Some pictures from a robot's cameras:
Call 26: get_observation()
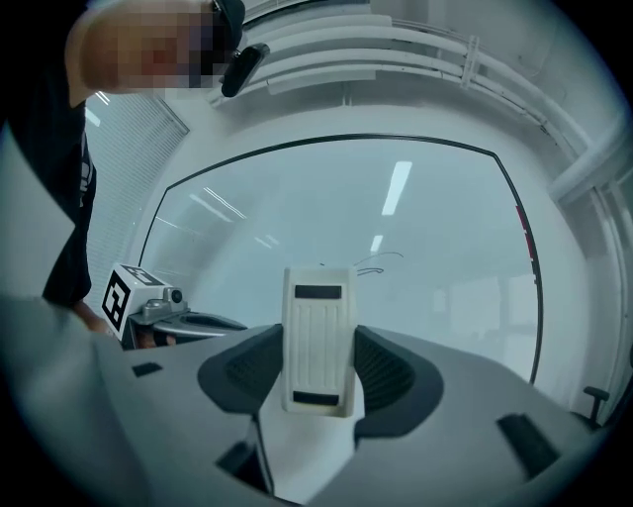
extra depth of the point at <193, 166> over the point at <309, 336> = 759 mm
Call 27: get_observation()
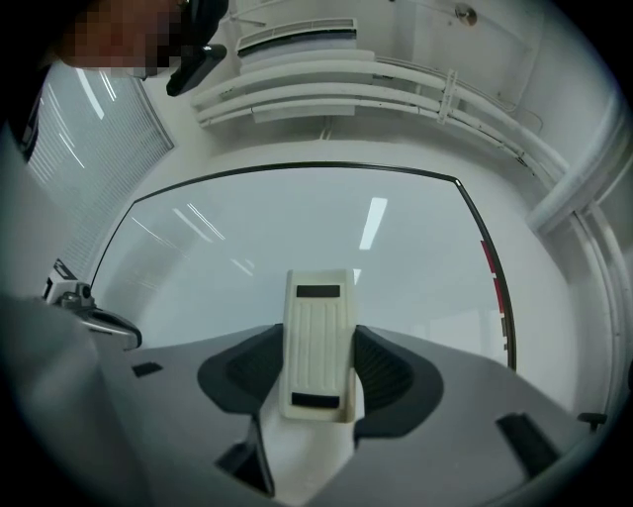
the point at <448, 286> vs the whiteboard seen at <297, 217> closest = the point at <448, 286>
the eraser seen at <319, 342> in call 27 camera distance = 89 mm
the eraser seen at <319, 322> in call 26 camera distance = 94 mm
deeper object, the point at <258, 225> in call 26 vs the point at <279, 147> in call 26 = the point at <258, 225> in call 26
